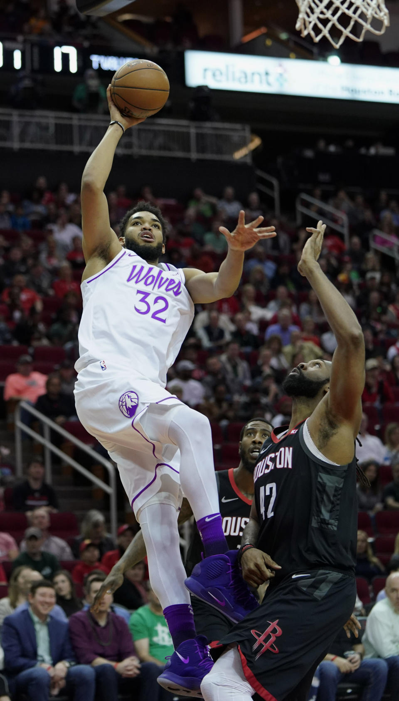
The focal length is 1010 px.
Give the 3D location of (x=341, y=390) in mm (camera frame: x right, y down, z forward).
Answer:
(570, 159, 4051)

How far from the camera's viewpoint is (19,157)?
18.6m

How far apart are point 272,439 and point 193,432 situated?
19.0 inches

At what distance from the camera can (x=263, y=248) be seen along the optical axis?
1872 cm

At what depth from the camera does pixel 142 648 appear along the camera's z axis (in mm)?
8344

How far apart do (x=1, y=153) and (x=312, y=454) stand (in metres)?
15.3

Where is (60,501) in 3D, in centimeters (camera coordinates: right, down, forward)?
(-159, 172, 1149)

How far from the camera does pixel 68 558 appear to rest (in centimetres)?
987

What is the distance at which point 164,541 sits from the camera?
4.49 m

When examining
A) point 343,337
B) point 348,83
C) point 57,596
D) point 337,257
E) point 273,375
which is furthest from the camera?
point 348,83

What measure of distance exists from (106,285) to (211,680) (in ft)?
6.10

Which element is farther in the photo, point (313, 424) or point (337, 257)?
point (337, 257)

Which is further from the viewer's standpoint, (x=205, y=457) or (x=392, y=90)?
(x=392, y=90)

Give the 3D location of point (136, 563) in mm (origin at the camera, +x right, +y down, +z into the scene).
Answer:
(-314, 1066, 5051)

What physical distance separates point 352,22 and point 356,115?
1773 centimetres

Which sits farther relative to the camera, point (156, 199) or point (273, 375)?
point (156, 199)

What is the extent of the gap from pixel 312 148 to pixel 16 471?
1611cm

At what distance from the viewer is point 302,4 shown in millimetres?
7746

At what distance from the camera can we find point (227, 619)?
5184 millimetres

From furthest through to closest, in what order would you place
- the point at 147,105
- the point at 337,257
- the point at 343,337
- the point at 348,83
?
1. the point at 348,83
2. the point at 337,257
3. the point at 147,105
4. the point at 343,337

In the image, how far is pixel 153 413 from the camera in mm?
4348

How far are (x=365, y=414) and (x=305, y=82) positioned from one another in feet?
39.1

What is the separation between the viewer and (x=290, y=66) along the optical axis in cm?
2289
